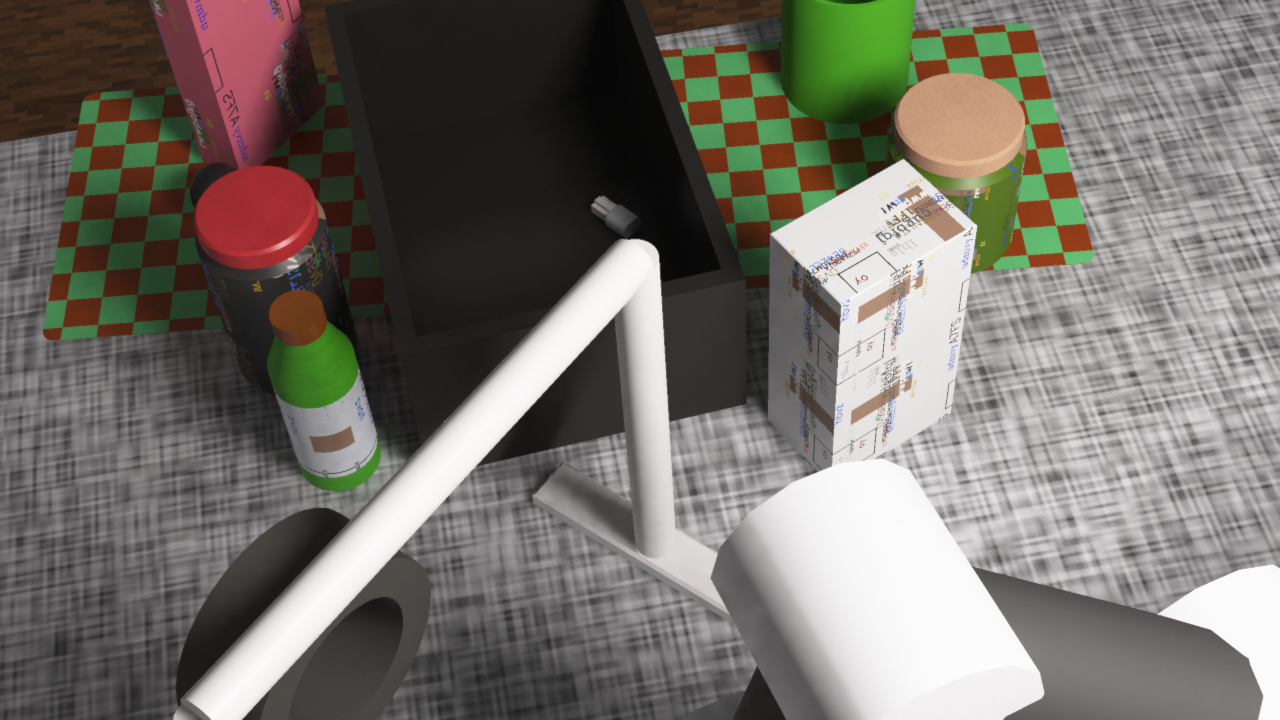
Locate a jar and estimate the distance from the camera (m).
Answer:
[965, 151], 1.145 m

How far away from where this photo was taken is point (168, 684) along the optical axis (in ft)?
3.515

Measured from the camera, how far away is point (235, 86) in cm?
125.3

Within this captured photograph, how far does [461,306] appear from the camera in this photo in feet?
4.022

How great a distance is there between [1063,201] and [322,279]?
493 millimetres

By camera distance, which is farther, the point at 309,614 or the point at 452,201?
the point at 452,201

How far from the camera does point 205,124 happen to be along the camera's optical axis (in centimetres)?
127.8

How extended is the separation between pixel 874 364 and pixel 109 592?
465 millimetres

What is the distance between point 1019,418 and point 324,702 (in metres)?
0.483

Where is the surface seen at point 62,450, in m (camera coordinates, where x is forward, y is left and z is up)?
(1.175, 0.358, -0.056)

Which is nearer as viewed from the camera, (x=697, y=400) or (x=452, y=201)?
(x=697, y=400)

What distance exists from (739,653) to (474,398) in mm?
299

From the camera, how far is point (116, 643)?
1089mm

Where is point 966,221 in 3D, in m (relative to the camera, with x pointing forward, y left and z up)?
(1.024, -0.177, 0.075)

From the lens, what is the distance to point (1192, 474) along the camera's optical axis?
1.125m

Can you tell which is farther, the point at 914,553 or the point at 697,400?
the point at 697,400

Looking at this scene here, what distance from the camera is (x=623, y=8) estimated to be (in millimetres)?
1232

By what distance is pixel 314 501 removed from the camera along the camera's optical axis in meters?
1.143
